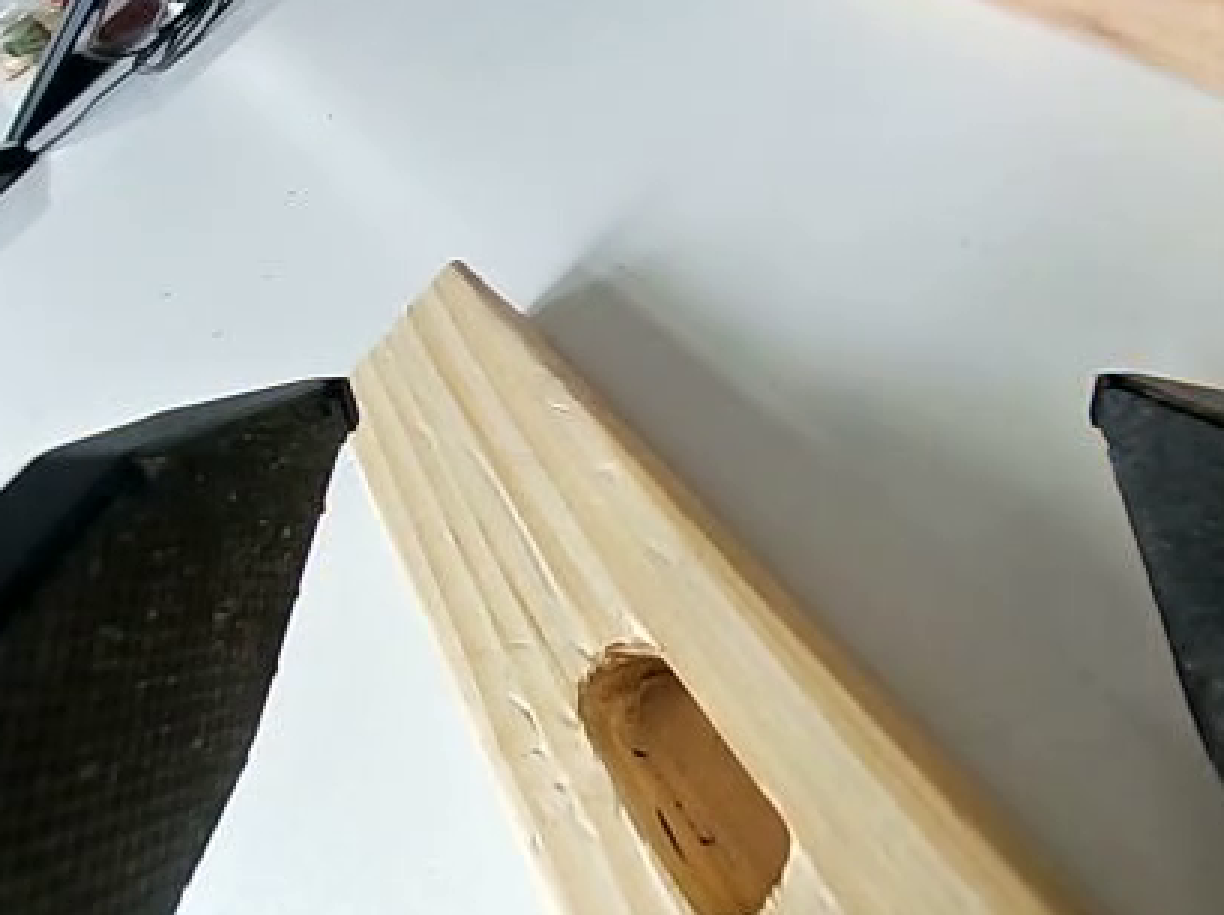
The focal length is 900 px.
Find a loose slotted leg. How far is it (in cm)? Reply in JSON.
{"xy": [609, 671], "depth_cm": 10.6}
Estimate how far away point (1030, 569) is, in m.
0.11
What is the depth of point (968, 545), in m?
0.11
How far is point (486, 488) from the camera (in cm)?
13.6
